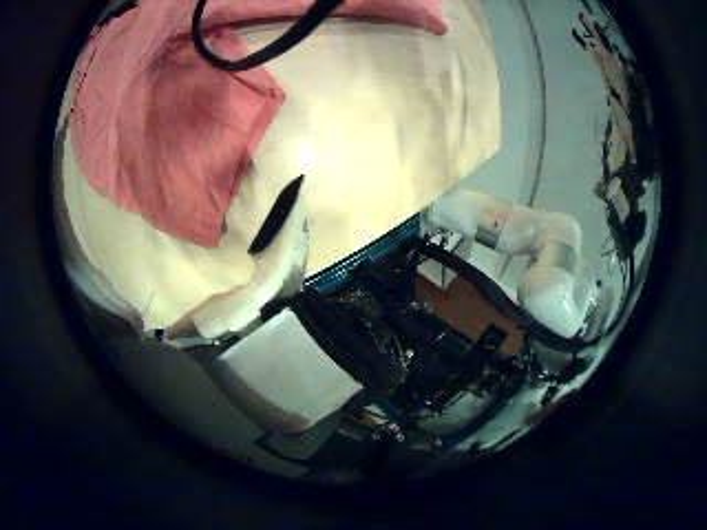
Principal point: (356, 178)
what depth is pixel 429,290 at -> Looks like 1.261m.
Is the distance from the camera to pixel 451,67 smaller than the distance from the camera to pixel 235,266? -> No.
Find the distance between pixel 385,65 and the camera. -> It's 0.166m away.
